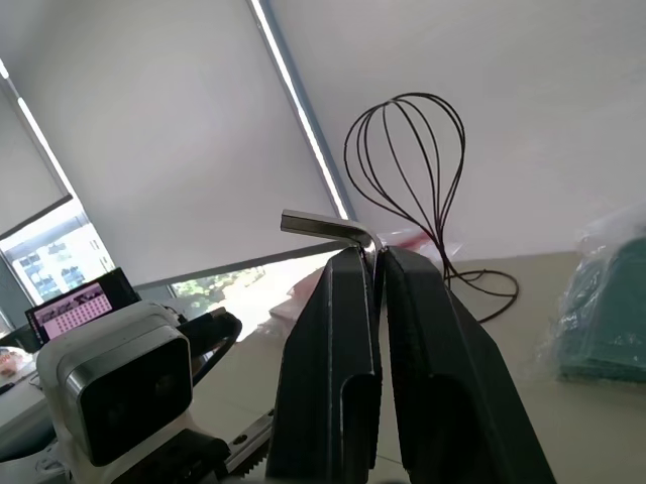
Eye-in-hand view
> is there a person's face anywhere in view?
no, there's no face to be seen.
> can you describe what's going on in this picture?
two black gripper fingers are holding a bent, shiny metal hex key up in front of the camera. behind them are a looped dark wire shaped like a whisk, some plastic bags and a pale boxy device with a dark glossy front. the room is tilted in the frame, with big pale blinds and daylight coming in around them.
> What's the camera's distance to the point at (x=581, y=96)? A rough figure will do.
55 cm
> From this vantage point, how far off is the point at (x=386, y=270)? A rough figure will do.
9 cm
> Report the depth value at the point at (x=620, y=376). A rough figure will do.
32 cm
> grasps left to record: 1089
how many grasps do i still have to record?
you have 1089 grasps left to record.
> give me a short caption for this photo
gripper view in a tilted, daylit room
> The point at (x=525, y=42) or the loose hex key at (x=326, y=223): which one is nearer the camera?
the loose hex key at (x=326, y=223)
